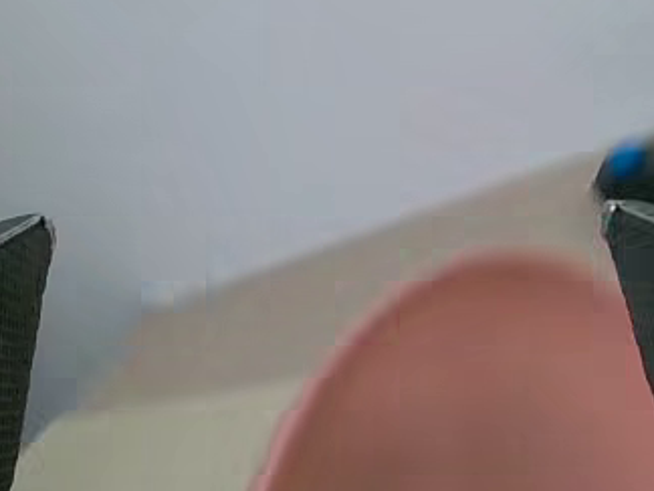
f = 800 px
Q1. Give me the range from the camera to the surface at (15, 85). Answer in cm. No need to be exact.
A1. 78 centimetres

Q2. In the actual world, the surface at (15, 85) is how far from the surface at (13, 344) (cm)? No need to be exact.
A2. 77 centimetres

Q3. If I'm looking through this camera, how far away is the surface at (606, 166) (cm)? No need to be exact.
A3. 48 centimetres

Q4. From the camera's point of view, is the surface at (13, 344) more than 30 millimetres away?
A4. yes

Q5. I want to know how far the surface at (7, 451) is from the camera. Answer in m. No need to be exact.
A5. 0.08 metres

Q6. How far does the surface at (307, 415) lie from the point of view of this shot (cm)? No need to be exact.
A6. 12 centimetres

